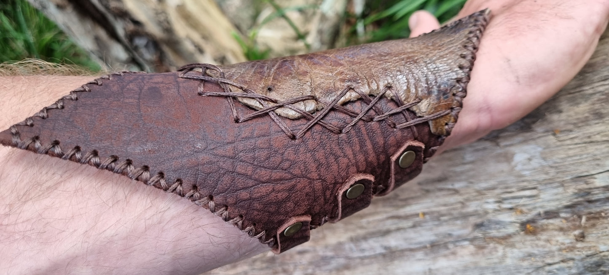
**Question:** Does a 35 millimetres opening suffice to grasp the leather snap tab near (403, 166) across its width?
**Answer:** Yes.

